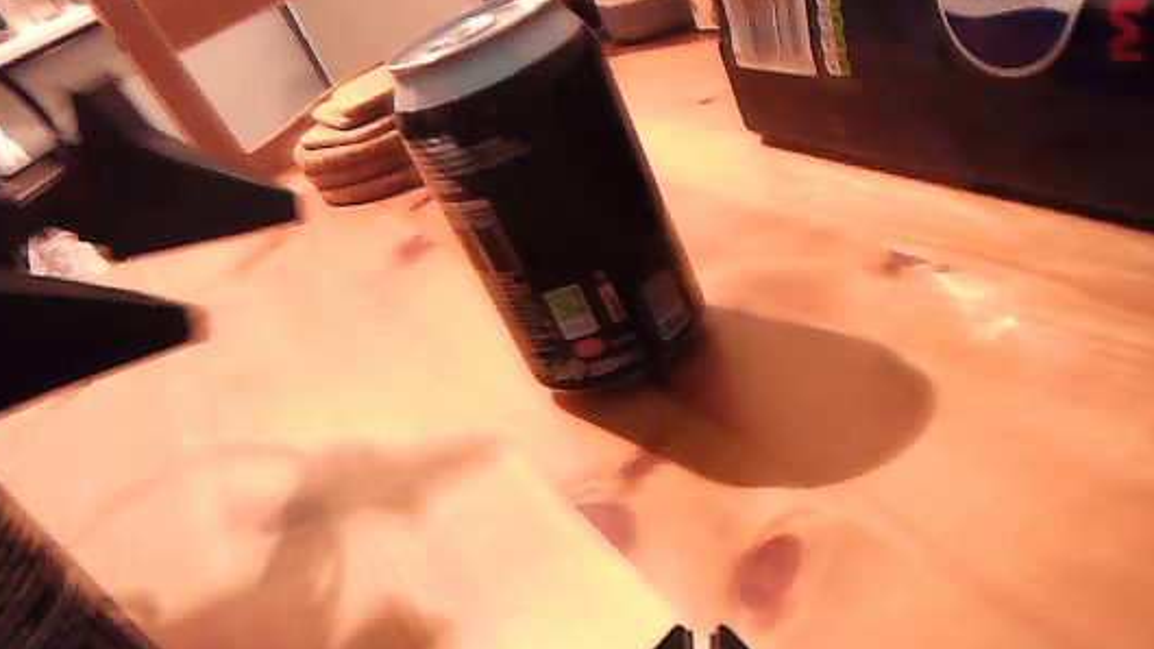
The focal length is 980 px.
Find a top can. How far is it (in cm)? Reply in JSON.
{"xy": [484, 46], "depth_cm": 26.3}
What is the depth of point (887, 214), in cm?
35.4
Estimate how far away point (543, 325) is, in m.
0.31
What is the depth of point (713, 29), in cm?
63.2
